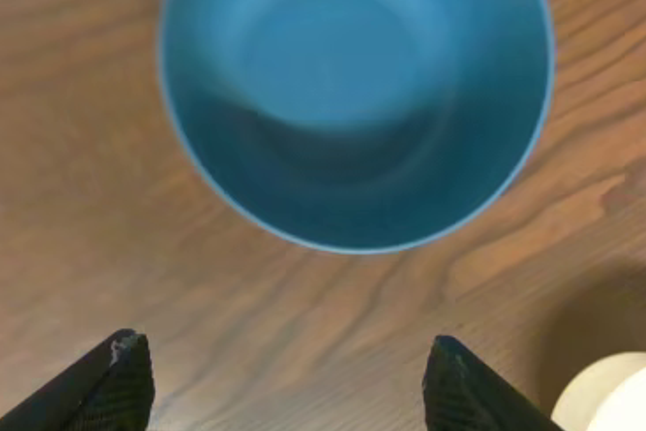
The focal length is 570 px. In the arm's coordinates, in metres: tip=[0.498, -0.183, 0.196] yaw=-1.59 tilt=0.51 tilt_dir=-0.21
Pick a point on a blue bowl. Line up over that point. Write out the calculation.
Blue bowl: at (359, 22)
Going straight down, the gripper lands at: (240, 266)
Error right in the picture ≈ 0.062 m
Error up in the picture ≈ 0.130 m
Picture right, in the arm's axes = (cos(yaw), sin(yaw)) = (cos(-1.59), sin(-1.59)) = (-0.019, -1.000)
Picture up, in the arm's axes = (-sin(yaw), cos(yaw)) = (1.000, -0.019)
Move = error right × picture right + error up × picture up = 0.062 × (-0.019, -1.000) + 0.130 × (1.000, -0.019) = (0.129, -0.064) m
New position = tip + move = (0.498, -0.183) + (0.129, -0.064) = (0.627, -0.247) m
Distance to move = √(0.129² + (-0.064)²) = 0.144 m
Lined up before the move (within 0.02 m)? 0.144 ≥ 0.02, so no
